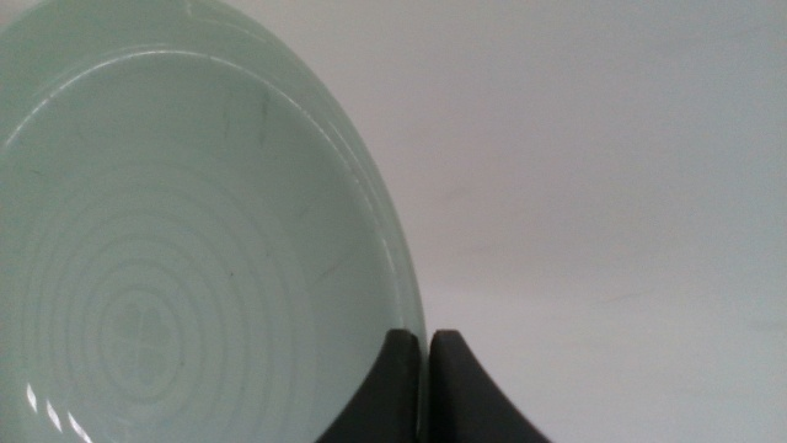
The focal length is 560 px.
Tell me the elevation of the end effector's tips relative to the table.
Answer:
15.4 centimeters
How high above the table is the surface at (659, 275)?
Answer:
0.0 centimeters
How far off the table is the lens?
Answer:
27.3 centimeters
